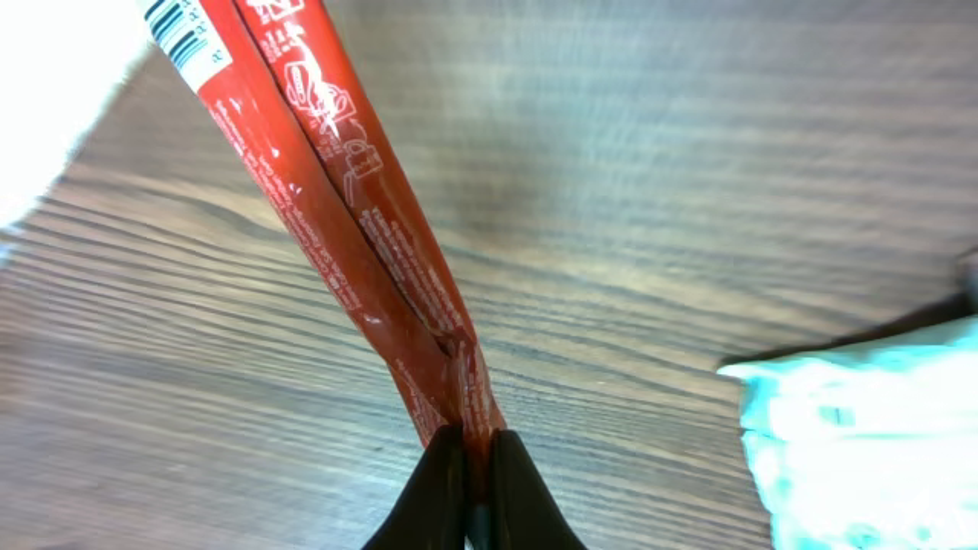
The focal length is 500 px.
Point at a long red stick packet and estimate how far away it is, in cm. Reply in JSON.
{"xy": [291, 25], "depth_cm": 7.7}
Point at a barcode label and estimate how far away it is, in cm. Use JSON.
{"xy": [181, 28], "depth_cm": 7.7}
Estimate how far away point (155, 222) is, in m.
0.191
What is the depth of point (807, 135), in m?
0.174
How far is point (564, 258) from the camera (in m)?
0.184
